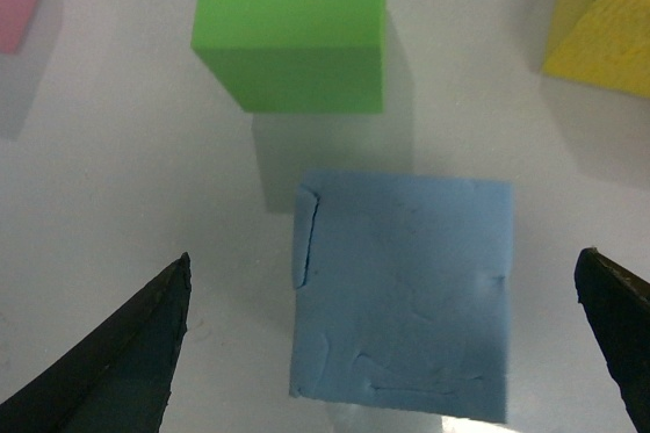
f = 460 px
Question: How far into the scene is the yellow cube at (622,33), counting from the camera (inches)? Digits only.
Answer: 6.2

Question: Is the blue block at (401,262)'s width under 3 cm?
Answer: no

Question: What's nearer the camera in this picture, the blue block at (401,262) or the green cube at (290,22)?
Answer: blue block

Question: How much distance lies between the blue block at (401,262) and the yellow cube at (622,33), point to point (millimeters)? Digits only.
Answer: 115

